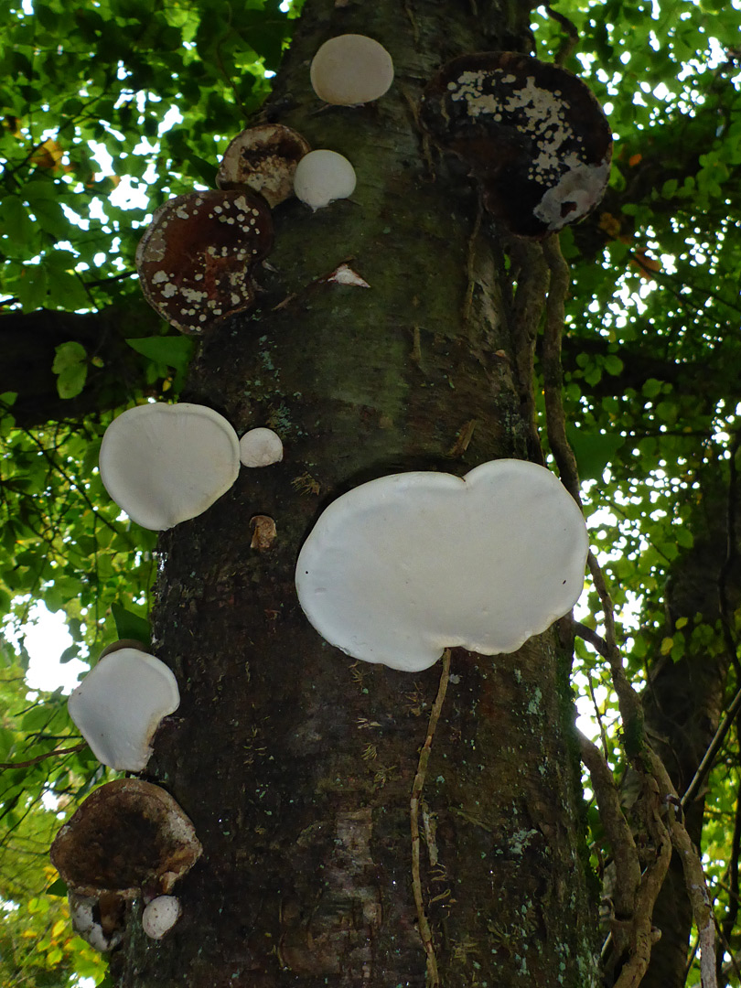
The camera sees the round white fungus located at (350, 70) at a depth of 1.213m.
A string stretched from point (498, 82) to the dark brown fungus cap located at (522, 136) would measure 0.067m.
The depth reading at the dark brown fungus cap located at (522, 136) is 1.164m.
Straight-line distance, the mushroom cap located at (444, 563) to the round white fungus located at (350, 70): 0.677m.
